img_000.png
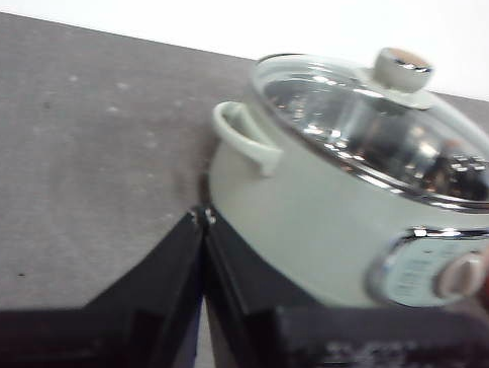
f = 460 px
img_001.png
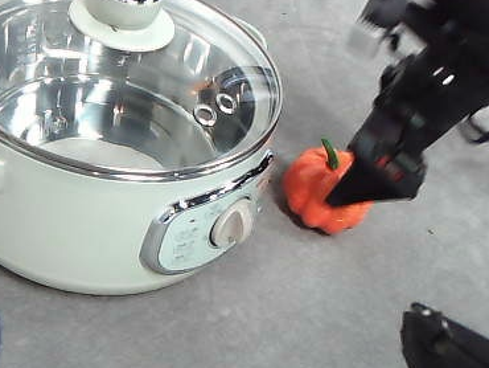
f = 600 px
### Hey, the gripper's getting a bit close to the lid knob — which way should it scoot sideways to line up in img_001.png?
left

